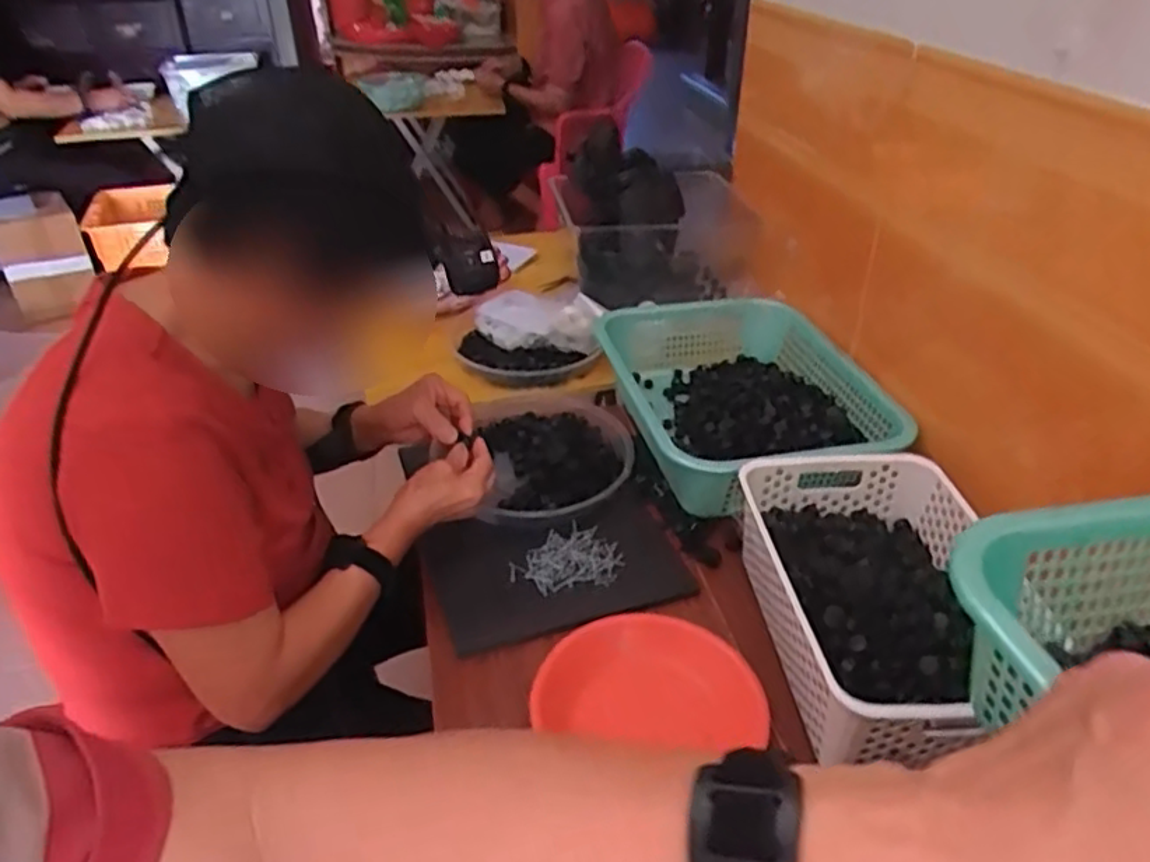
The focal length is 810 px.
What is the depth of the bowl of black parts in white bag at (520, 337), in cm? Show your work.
Opposite edges: (456, 348), (601, 352)
Real size: about 21.0 cm
Apparent size = sqrt((601 - 456)^2 + (352 - 348)^2) = 145 px
Depth = focal length * real size / apparent size = 810 * 21.0 / 145 = 117.3 cm
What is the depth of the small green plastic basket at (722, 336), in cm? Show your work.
Opposite edges: (676, 499), (909, 413)
Real size: about 31.5 cm
Apparent size = sqrt((909 - 676)^2 + (499 - 413)^2) = 248 px
Depth = focal length * real size / apparent size = 810 * 31.5 / 248 = 102.9 cm
